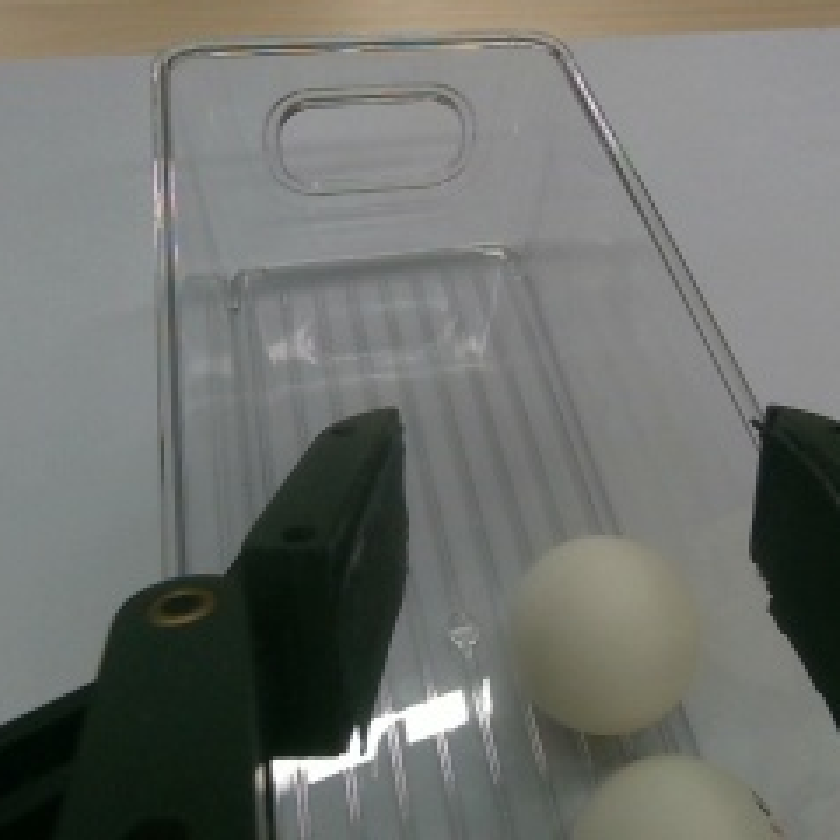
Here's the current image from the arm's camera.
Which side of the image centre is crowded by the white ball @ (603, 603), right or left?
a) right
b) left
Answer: a
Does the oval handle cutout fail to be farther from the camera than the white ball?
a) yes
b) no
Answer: b
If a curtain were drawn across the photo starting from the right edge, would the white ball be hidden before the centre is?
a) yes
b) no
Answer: a
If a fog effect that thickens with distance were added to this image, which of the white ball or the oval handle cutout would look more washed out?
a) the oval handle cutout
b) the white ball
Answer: a
